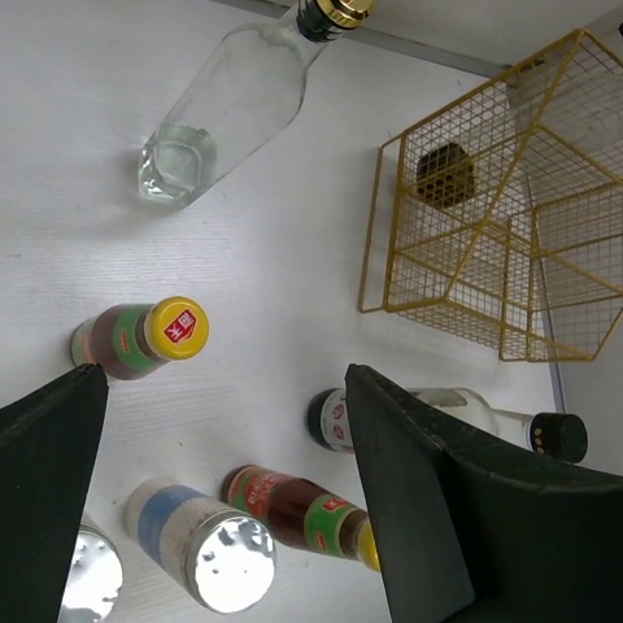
How much left-right adjustment before the fingers are lined up with the sauce bottle at x=306, y=518 (cm)? Roughly is fine.

Right by 5 cm.

Would moving the gripper 15 cm in its pointing direction leave it still before the black cap at x=557, y=434? (Y/N)

N.

